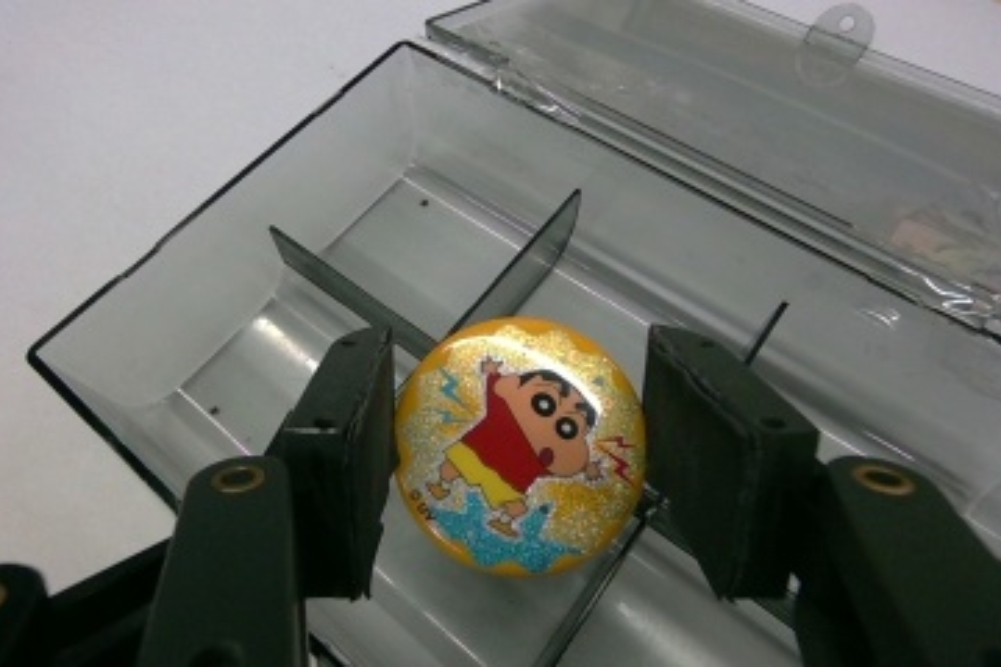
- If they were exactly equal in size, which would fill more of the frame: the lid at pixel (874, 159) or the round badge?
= the round badge
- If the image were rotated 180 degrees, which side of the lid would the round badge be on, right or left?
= right
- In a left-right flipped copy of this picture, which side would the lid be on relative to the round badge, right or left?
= left
